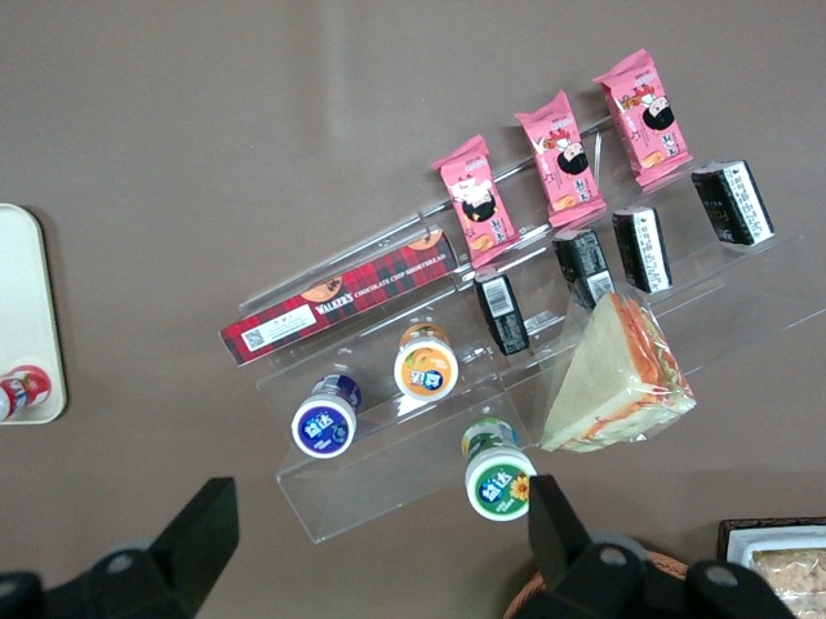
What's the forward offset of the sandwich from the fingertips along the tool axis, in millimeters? 188 mm
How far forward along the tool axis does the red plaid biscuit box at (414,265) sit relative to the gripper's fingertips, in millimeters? 323 mm
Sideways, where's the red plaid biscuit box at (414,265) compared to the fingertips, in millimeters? right: 5 mm
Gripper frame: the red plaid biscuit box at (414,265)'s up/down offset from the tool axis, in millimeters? up: 55 mm
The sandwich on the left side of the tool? nope
